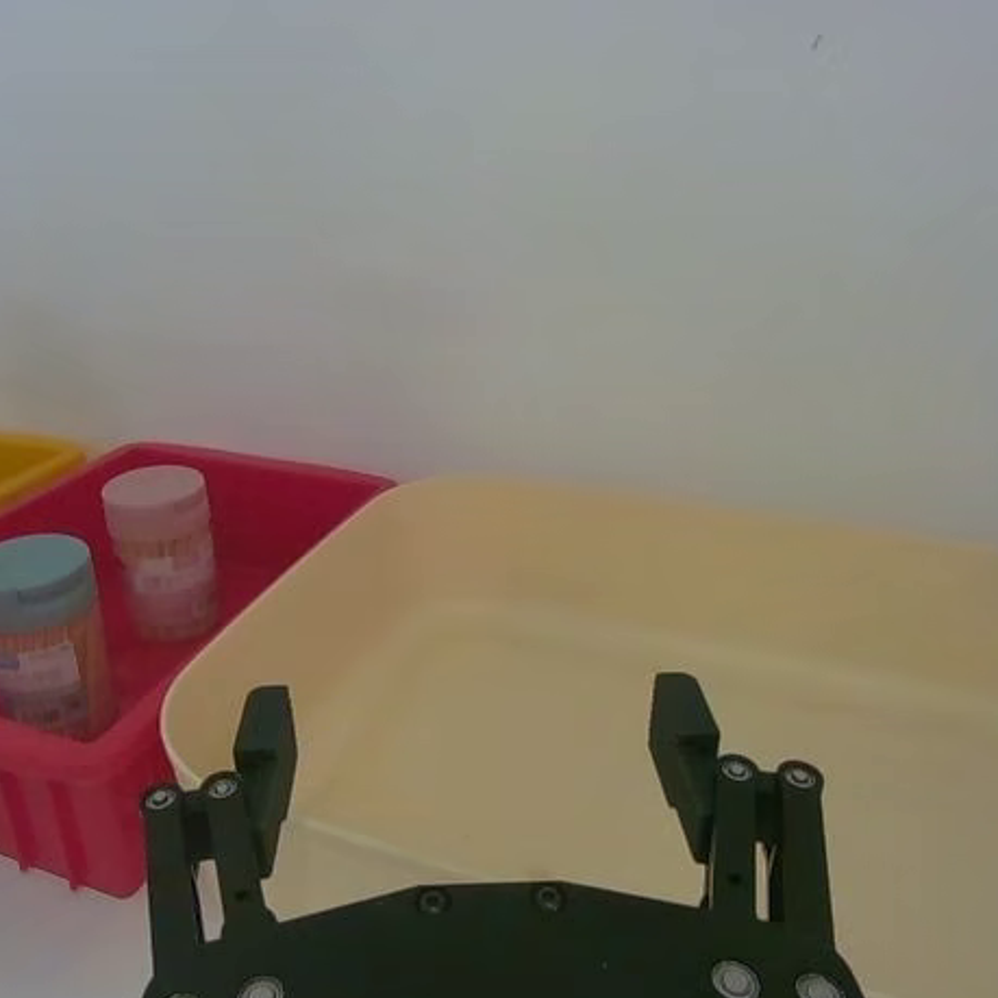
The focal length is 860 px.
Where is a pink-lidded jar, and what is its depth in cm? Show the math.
Location: (157, 505)
Endpoints: (150, 469), (178, 638)
Apparent span = √((178 − 150)² + (638 − 469)²) = 171 px
Physical span ≈ 8.7 cm
Depth = focal length × physical span / apparent span = 860 × 8.7 / 171 = 43.8 cm
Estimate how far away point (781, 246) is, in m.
0.372
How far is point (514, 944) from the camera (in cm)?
10.7
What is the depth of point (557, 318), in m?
0.421
